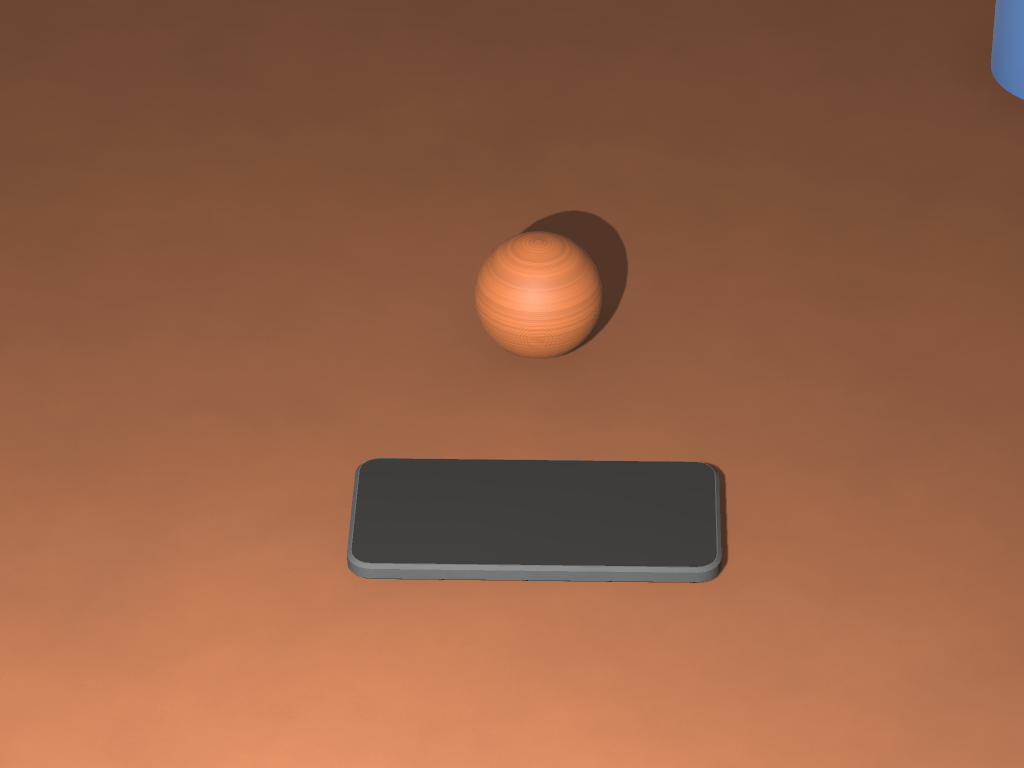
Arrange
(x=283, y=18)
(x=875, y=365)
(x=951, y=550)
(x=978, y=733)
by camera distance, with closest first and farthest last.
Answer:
(x=978, y=733), (x=951, y=550), (x=875, y=365), (x=283, y=18)

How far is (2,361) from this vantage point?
1.618 meters

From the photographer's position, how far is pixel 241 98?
5.897ft

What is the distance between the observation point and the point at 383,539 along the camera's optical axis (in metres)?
1.500

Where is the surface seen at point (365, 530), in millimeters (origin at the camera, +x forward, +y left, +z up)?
(1505, 61, -61)

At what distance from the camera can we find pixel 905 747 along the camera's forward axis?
140.7 centimetres

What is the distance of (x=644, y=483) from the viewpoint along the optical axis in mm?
1530

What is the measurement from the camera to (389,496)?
1.524 meters

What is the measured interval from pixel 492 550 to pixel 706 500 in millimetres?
95

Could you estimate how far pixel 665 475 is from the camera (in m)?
1.534

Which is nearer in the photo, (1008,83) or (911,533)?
(911,533)

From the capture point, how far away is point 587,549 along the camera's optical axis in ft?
4.902

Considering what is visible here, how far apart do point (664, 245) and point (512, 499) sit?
0.703 feet

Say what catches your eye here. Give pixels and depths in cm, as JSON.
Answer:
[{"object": "ball", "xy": [538, 295], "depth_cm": 157.9}]

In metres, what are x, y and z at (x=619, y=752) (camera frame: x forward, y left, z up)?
(1.406, -0.042, -0.143)

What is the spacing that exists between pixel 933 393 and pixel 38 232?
0.428m

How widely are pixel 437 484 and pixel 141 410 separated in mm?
146

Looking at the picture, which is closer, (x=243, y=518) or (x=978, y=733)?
(x=978, y=733)
